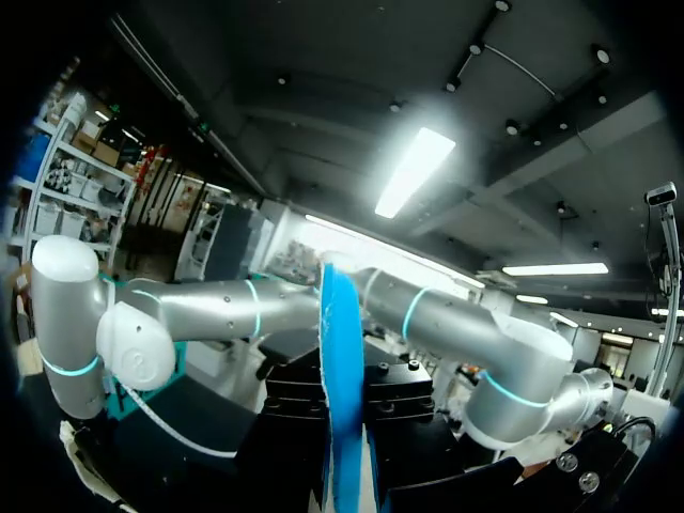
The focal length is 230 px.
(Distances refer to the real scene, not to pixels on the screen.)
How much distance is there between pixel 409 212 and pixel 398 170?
3.053 m

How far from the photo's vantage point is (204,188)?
12.519ft

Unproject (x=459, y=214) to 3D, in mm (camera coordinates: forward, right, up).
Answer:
(3744, 1956, 926)

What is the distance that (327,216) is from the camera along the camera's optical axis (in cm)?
620.0

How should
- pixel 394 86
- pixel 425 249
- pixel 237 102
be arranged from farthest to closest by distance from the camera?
pixel 425 249 → pixel 237 102 → pixel 394 86

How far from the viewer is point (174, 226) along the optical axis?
3.228 m

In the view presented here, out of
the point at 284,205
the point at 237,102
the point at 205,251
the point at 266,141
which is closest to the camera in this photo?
the point at 237,102

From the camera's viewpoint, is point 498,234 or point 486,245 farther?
point 486,245

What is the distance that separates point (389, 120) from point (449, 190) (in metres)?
1.775

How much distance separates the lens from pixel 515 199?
2574mm

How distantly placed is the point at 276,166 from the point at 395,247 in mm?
3881

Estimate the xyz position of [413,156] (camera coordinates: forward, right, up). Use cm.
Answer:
(180.4, 54.4, 96.8)

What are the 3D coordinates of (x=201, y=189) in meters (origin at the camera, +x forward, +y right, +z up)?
(3.723, -3.115, 1.555)

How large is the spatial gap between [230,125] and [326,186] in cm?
314.9

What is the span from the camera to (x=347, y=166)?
422.7 centimetres

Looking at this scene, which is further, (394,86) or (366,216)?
(366,216)

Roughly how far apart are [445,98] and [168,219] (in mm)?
4563

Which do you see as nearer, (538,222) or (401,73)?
(401,73)

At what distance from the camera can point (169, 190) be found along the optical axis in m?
2.838

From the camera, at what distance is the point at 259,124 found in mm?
3377

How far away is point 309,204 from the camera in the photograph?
6224mm

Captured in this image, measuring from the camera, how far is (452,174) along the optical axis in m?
2.804

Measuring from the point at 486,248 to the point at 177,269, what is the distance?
705.6 centimetres
